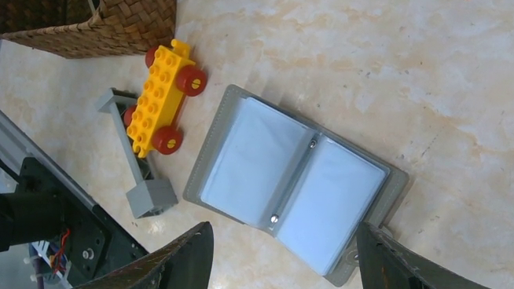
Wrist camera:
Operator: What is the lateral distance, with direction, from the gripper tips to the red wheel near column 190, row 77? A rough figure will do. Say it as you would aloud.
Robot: Nine centimetres left.
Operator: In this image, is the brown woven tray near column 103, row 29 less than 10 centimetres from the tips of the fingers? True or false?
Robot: False.
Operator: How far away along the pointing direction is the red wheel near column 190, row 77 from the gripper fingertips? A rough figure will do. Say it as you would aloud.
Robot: Nineteen centimetres.
